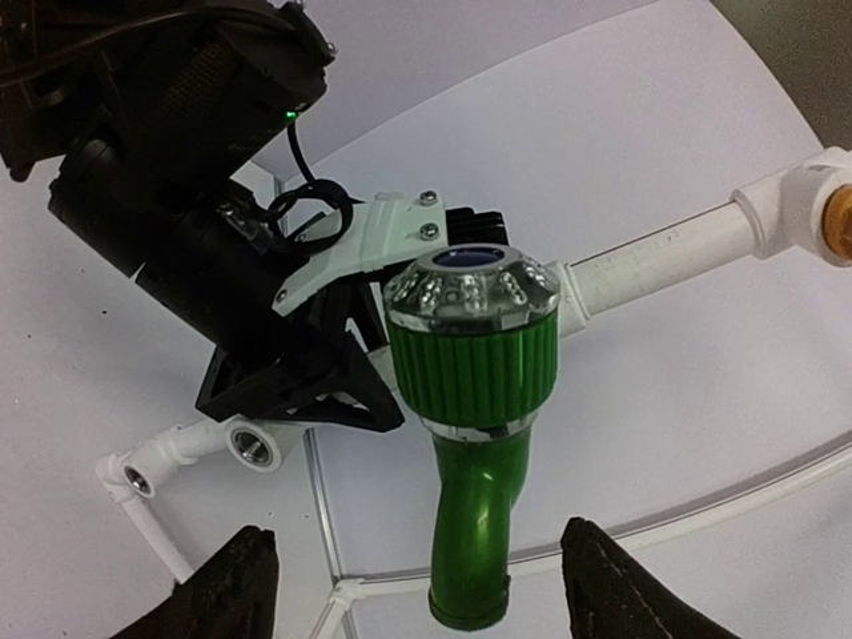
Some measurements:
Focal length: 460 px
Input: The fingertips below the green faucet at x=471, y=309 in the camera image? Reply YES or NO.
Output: YES.
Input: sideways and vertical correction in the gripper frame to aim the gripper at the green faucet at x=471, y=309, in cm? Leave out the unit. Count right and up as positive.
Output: 0.8, 5.2
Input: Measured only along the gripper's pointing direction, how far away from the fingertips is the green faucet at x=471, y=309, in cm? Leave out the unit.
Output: 1.4
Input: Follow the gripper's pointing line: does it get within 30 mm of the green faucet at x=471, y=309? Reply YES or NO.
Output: NO.
